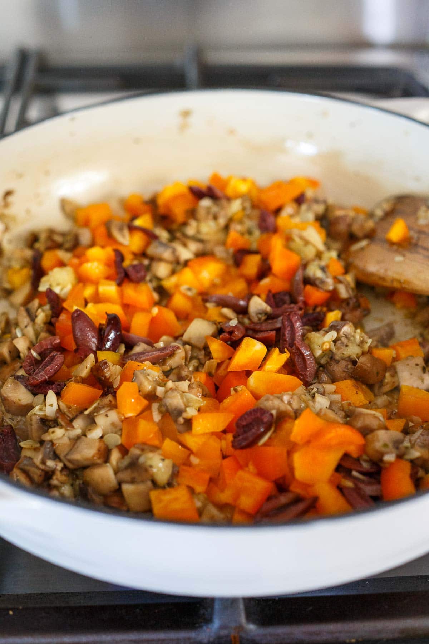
I'd like the real length of the orange bell pepper cube @ <265, 460>, please. I need it in m. -> 0.028 m
In the real world, how wide is the browned mushroom chunk @ <87, 452>? I need it in m. -> 0.016 m
In this picture, how far from the camera is the orange bell pepper cube @ <265, 460>? I need it in m. -> 0.409 m
How long is the browned mushroom chunk @ <87, 452> physically? I need it in m. -> 0.022 m
